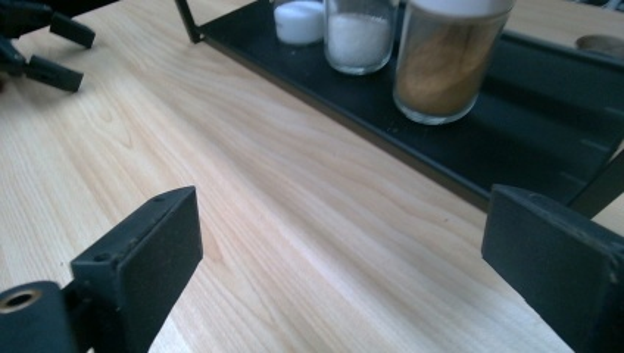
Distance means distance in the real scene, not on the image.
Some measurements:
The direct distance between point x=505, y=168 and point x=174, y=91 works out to 29.2 cm.
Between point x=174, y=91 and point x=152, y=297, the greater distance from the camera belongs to point x=174, y=91.
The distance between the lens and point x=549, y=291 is 7.2 cm.
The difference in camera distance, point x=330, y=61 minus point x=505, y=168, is 7.7 cm.
